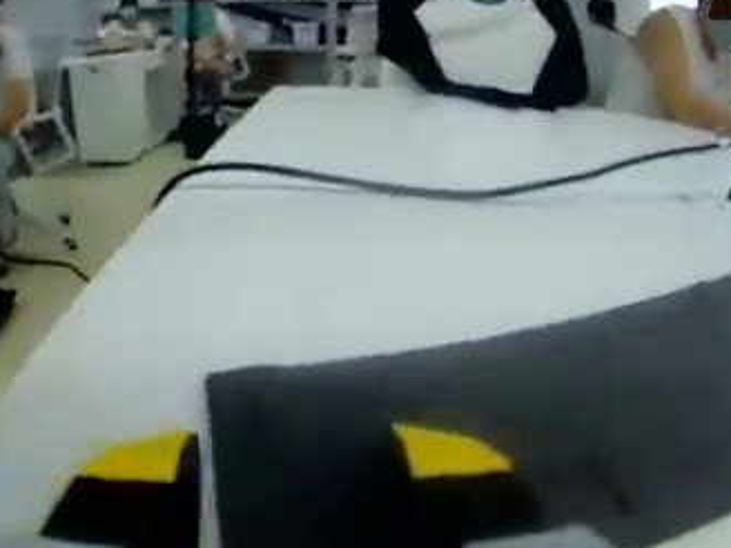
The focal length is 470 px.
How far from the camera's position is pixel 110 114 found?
260.6cm

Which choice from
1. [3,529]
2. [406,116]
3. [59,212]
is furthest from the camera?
[59,212]

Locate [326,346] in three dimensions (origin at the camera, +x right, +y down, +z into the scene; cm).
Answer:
(-1.4, 2.6, 16.8)

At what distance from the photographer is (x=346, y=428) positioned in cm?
13.3

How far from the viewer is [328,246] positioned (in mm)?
240

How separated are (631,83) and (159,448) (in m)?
1.454

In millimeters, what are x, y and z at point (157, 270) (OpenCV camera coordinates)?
(-98, 0, 205)

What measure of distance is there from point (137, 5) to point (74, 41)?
1785mm

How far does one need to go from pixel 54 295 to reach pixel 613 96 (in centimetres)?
205.8

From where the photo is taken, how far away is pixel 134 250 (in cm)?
22.0

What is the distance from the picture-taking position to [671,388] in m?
0.148

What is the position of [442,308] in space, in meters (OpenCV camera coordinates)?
(0.032, 0.015, 0.194)

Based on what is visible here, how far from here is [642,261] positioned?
24.3 centimetres

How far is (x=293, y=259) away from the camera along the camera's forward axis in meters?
0.225

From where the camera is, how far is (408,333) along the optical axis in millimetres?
179

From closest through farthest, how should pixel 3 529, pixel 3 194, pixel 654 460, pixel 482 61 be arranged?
pixel 3 529
pixel 654 460
pixel 482 61
pixel 3 194

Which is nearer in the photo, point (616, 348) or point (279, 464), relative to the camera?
point (279, 464)

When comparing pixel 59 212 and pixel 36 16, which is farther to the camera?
pixel 36 16

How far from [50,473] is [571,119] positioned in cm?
81.8

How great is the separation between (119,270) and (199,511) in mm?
141

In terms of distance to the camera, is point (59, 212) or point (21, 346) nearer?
point (21, 346)

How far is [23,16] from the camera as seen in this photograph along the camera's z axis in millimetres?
3944

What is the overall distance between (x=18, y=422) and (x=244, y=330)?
90mm
